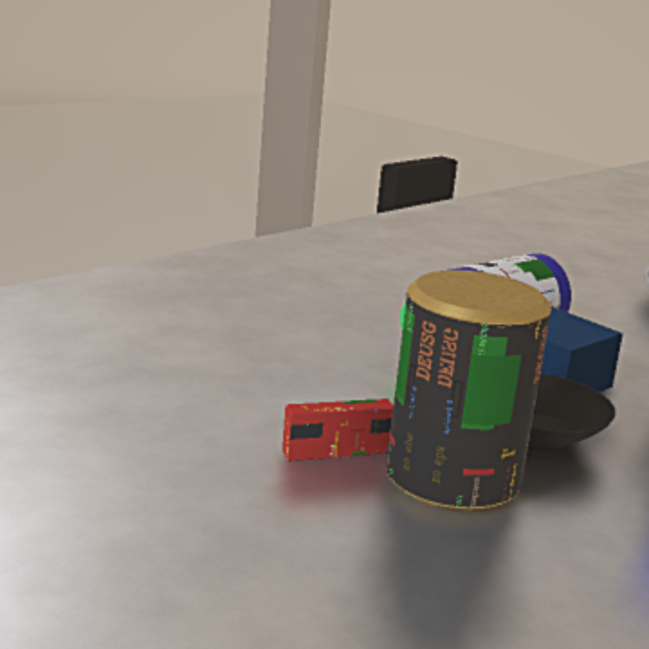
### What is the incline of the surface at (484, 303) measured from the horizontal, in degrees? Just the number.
1

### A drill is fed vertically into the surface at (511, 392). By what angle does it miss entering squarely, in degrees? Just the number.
90

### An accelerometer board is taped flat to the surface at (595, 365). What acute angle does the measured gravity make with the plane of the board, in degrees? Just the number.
0

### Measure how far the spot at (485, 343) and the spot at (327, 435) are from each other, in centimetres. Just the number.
12

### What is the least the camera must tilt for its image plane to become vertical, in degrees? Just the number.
20

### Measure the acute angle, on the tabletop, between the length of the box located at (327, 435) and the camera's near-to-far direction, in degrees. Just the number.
71

